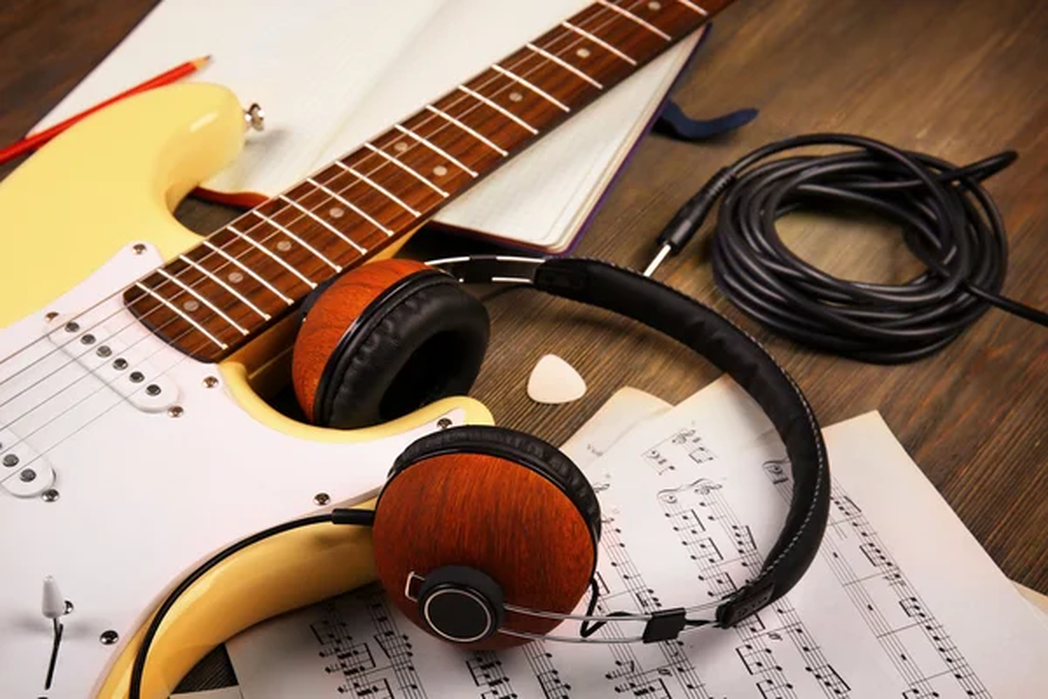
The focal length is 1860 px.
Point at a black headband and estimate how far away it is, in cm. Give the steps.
Pixel: (718, 353)
Opposite edges: (575, 259), (823, 532)
Span in pixels = √((823 - 575)² + (532 - 259)²) = 369 px
True span ≈ 15.8 cm
Depth = focal length · true span / span in pixels = 1860 · 15.8 / 369 = 79.6 cm
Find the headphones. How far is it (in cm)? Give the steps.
Pixel: (495, 481)
Opposite edges: (296, 392), (825, 528)
Span in pixels = √((825 - 296)² + (528 - 392)²) = 546 px
True span ≈ 20.8 cm
Depth = focal length · true span / span in pixels = 1860 · 20.8 / 546 = 70.9 cm
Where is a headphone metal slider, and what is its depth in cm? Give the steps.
Pixel: (489, 268)
Opposite edges: (427, 262), (535, 269)
Span in pixels = √((535 - 427)² + (269 - 262)²) = 108 px
True span ≈ 5.0 cm
Depth = focal length · true span / span in pixels = 1860 · 5.0 / 108 = 86.1 cm
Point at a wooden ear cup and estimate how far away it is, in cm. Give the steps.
Pixel: (484, 533)
Opposite edges: (372, 537), (598, 532)
Span in pixels = √((598 - 372)² + (537 - 532)²) = 226 px
True span ≈ 8.0 cm
Depth = focal length · true span / span in pixels = 1860 · 8.0 / 226 = 65.8 cm
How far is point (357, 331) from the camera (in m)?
0.72
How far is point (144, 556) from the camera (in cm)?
69.8
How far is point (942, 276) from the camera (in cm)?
85.0
